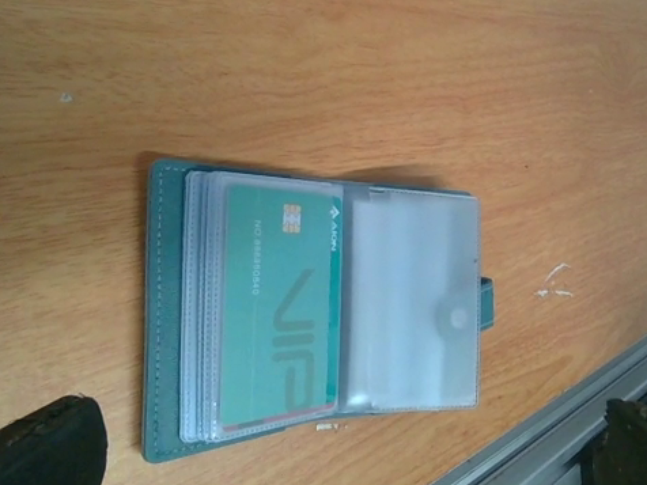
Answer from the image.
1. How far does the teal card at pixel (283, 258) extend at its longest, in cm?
8.8 centimetres
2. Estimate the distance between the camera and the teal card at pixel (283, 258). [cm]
20.2 centimetres
